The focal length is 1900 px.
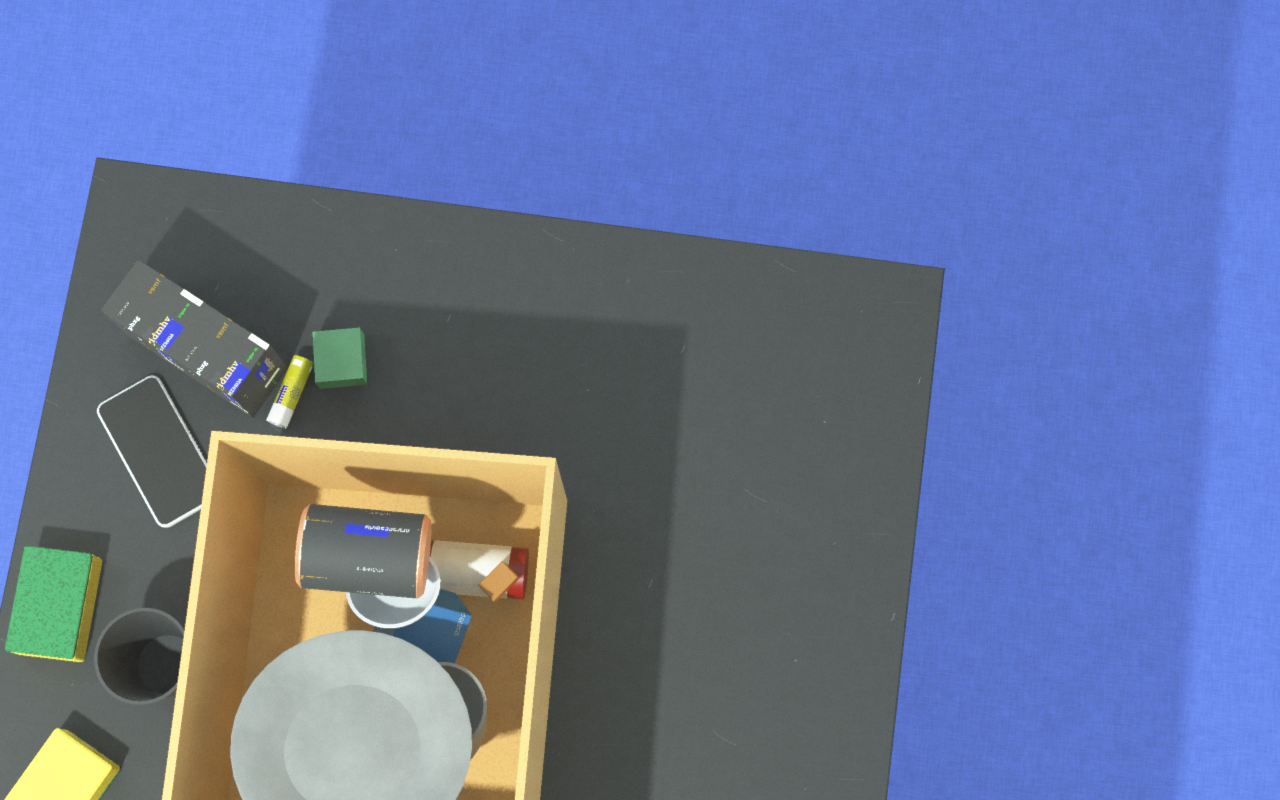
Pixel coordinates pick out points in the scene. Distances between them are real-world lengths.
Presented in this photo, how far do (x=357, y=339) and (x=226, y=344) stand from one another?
134 mm

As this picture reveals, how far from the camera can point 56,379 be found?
1892 millimetres

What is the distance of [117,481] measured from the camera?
6.130 feet

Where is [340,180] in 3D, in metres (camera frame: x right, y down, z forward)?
(-0.442, -0.324, 2.812)

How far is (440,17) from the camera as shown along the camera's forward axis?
2.867 m

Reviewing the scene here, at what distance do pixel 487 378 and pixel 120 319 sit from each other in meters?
0.355

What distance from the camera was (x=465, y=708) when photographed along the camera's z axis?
1.653 meters

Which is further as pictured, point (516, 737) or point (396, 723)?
point (516, 737)

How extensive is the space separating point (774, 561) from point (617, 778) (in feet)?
0.840

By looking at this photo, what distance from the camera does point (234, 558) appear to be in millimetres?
1745

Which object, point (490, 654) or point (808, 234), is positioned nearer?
point (490, 654)

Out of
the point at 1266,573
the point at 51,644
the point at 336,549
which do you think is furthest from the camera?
the point at 1266,573

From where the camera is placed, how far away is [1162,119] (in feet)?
9.257

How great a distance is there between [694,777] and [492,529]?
30.6cm

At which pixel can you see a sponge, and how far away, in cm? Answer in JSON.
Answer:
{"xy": [53, 604], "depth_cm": 180.3}

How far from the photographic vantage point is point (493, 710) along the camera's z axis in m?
1.813

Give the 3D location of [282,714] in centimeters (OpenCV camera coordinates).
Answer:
(-30.9, 27.2, 164.7)

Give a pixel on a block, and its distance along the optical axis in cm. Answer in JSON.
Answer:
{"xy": [499, 581], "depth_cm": 177.6}

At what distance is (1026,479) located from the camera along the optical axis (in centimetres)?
270.5
